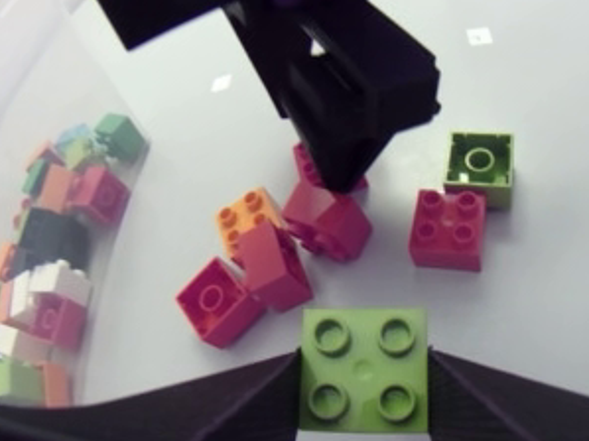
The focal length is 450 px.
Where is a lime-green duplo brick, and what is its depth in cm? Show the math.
Location: (365, 345)
Endpoints: (363, 310), (363, 432)
Size in the image = 432 - 310 = 122 px
Physical size ≈ 2.9 cm
Depth = focal length × physical size / size in the image = 450 × 2.9 / 122 = 10.7 cm
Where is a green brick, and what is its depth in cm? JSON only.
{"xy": [119, 136], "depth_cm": 27.7}
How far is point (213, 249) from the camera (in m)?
0.248
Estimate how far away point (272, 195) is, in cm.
25.3
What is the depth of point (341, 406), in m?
0.098
